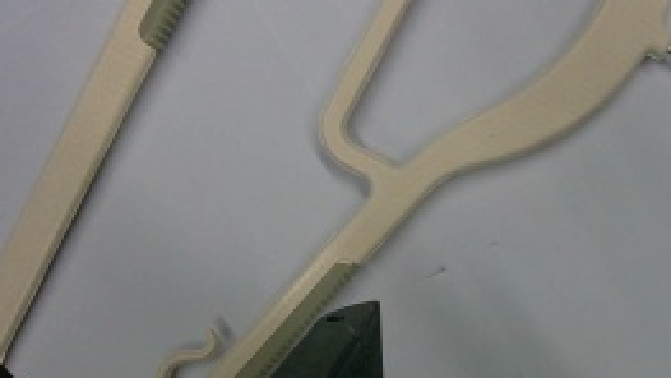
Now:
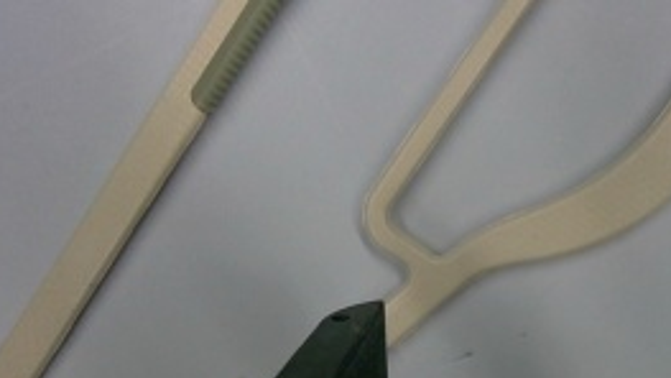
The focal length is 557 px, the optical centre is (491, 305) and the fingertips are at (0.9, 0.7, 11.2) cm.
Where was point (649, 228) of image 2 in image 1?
[603, 120]
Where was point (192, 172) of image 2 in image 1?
[152, 105]
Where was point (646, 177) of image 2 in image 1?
[592, 68]
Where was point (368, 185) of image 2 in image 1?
[321, 102]
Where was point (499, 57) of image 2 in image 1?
out of view
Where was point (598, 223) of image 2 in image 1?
[552, 118]
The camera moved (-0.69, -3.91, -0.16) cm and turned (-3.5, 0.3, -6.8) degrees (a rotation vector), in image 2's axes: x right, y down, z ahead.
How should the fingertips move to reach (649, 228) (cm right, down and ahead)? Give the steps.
Match in image 1: (603, 120)
Lens distortion: small
Without the rotation = (603, 120) rotated by (3.5, -0.3, 6.8) degrees = (626, 97)
Disparity in y = 97 - 228 = -131 px
Pixels from centre = 97 - 305 = -208 px
Depth = (focal length · move down - pixels from centre · move ahead) / disparity = (557 · (-3.91) - (-208) · (-0.16)) / (-131) = (-2177.87 - 33.28) / (-131) = -2211.15 / (-131) = 16.9 cm
Right of the camera = (x - centre x) · depth / focal length = (649 - 491) · 16.9 / 557 = 4.8 cm
Down from the camera = (y - centre y) · depth / focal length = (228 - 305) · 16.9 / 557 = -2.3 cm
From the fingertips = (right, down, depth) - fingertips = (4.8, -2.3, 16.9) - (0.9, 0.7, 11.2) = (3.9, -3.0, 5.7) cm
Would closing now pinch that exact spot? no
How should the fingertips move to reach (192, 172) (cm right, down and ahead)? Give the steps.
Match in image 1: (152, 105)
Lens distortion: small
Without the rotation = (152, 105) rotated by (3.5, -0.3, 6.8) degrees = (168, 24)
Disparity in y = 24 - 172 = -148 px
Pixels from centre = 24 - 305 = -281 px
Depth = (focal length · move down - pixels from centre · move ahead) / disparity = (557 · (-3.91) - (-281) · (-0.16)) / (-148) = (-2177.87 - 44.96) / (-148) = -2222.83 / (-148) = 15.0 cm
Right of the camera = (x - centre x) · depth / focal length = (192 - 491) · 15.0 / 557 = -8.1 cm
Down from the camera = (y - centre y) · depth / focal length = (172 - 305) · 15.0 / 557 = -3.6 cm
From the fingertips = (right, down, depth) - fingertips = (-8.1, -3.6, 15.0) - (0.9, 0.7, 11.2) = (-9.0, -4.3, 3.8) cm
Would closing now pinch that exact spot? no
